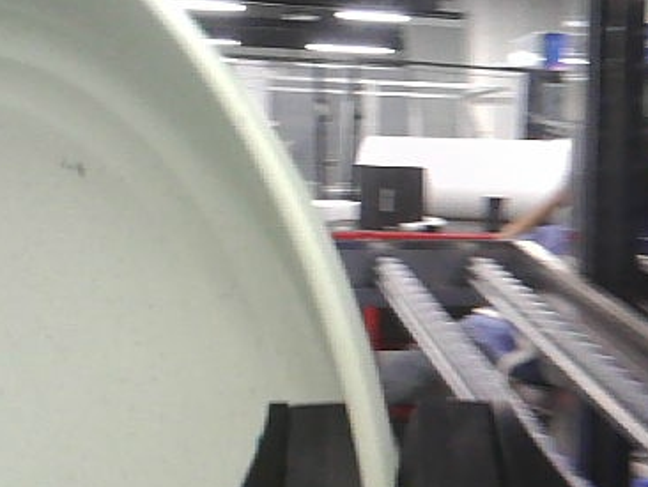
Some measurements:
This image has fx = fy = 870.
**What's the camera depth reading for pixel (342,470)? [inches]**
about 3.8 inches

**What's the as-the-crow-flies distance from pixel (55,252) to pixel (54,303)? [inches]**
about 0.4 inches

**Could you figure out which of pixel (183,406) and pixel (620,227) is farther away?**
pixel (620,227)

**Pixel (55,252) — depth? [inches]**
about 6.8 inches

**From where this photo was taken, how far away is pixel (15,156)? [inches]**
about 6.8 inches

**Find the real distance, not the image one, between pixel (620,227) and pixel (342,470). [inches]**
about 44.3 inches

